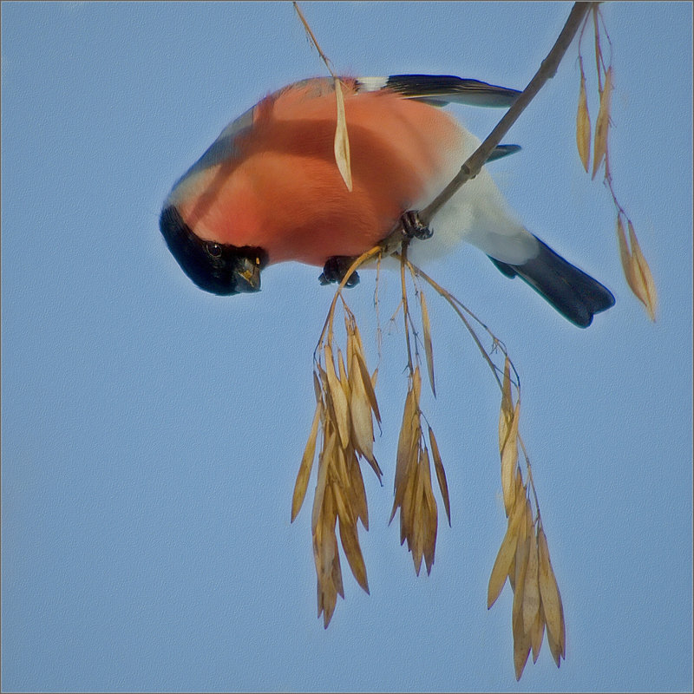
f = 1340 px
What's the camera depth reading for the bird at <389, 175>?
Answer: 40.0cm
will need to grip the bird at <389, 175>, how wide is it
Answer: 6.2cm
